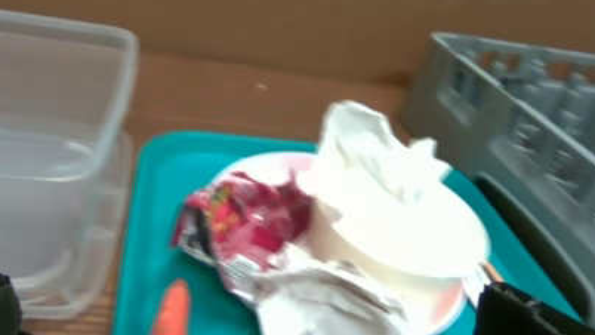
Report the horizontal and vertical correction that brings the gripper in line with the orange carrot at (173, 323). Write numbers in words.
two inches left, five inches down
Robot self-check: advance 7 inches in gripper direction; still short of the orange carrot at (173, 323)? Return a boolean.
false
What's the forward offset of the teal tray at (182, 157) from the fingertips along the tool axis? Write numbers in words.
eleven inches
